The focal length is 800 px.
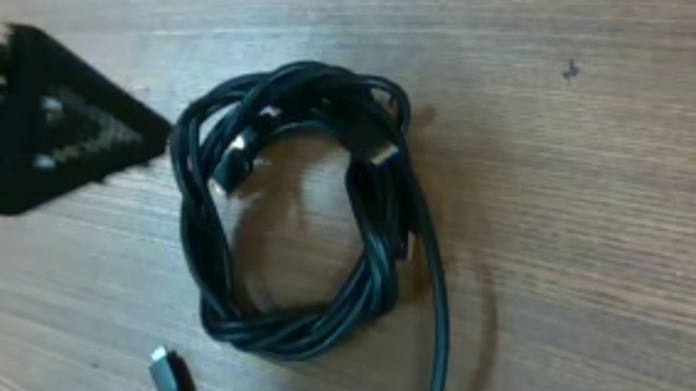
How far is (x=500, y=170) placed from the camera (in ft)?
1.14

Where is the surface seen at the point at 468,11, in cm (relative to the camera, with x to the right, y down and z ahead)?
(5.4, -8.4, 37.7)

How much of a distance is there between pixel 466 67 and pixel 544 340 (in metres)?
0.13

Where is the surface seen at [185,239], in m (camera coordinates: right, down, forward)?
(-0.080, 0.022, 0.384)

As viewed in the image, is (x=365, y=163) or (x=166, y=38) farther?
(x=166, y=38)

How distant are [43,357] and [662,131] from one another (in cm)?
34.5

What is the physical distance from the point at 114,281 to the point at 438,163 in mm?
196

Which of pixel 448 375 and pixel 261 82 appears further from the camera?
pixel 261 82

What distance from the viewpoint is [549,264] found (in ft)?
1.07

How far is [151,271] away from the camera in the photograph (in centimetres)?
42.5

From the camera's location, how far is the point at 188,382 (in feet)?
1.29

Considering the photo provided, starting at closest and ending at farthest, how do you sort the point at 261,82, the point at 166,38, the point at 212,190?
the point at 261,82
the point at 212,190
the point at 166,38

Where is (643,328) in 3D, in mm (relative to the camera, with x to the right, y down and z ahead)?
(109, 50, 305)

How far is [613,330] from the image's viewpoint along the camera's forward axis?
1.014ft

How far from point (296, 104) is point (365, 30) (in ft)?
0.20

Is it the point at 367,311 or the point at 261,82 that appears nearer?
the point at 367,311

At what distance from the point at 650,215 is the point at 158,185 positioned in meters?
0.25

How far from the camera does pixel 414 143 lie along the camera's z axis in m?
0.37

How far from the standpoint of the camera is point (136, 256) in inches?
17.03

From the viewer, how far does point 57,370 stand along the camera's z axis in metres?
0.44

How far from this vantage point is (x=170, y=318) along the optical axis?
0.41 m

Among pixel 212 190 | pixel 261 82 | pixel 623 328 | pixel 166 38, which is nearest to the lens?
pixel 623 328

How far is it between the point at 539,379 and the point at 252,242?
0.16 m
